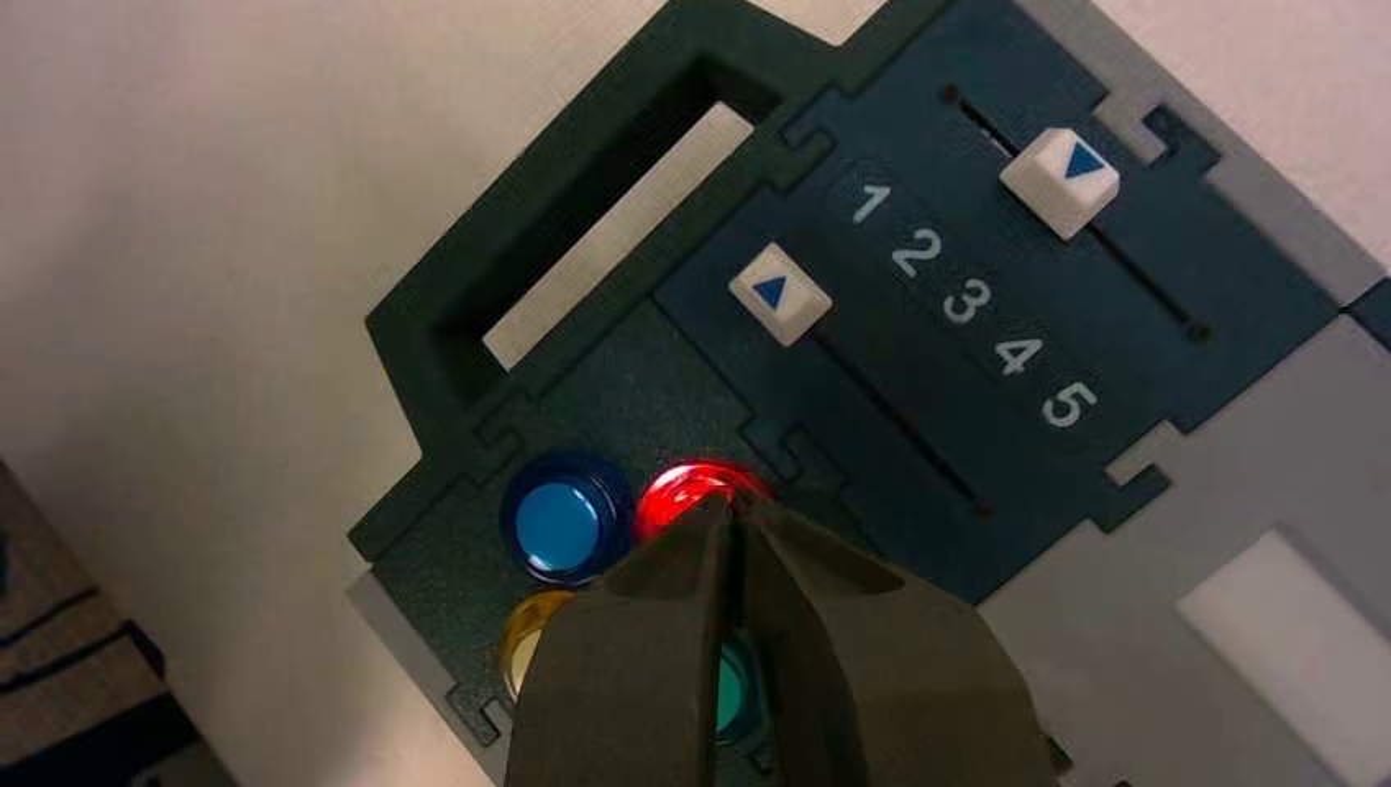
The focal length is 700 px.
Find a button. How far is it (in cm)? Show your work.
Pixel: (1060, 176)
Edge pixels: (1028, 145), (1096, 214)
Apparent size = √((1096 - 1028)² + (214 - 145)²) = 97 px
Real size ≈ 1.8 cm
Distance from the camera = focal length · real size / apparent size = 700 · 1.8 / 97 = 13.0 cm
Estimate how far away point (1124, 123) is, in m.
0.141
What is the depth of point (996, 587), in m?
0.147
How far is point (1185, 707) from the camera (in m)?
0.140
